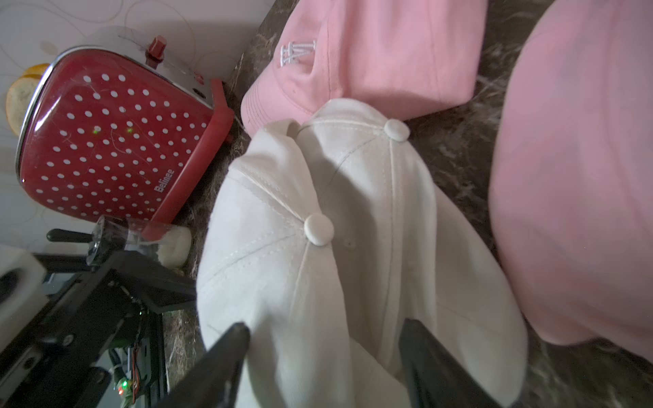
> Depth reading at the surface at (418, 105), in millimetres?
172
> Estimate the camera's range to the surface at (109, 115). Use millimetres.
280
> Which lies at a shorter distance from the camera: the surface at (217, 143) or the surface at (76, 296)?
surface at (76, 296)
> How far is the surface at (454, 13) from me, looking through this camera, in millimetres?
144
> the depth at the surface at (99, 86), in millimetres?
263
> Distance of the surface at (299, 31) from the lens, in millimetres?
233
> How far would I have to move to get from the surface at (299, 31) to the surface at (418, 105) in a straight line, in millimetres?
149
